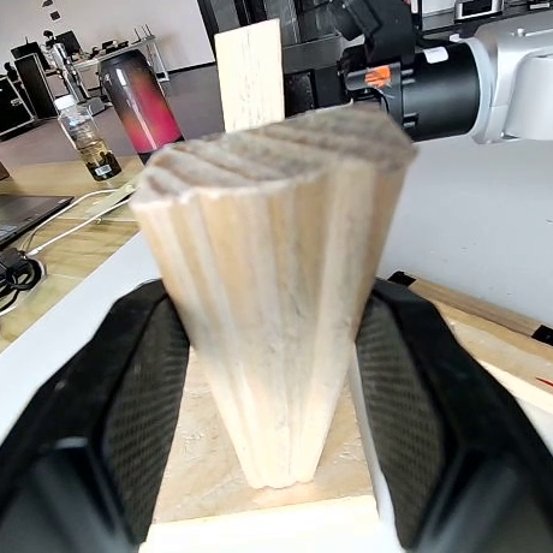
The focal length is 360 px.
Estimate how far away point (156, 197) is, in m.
0.064
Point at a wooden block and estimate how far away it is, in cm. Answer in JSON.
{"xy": [265, 221], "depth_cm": 6.4}
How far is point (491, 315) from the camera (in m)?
0.261
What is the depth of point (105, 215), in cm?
59.4
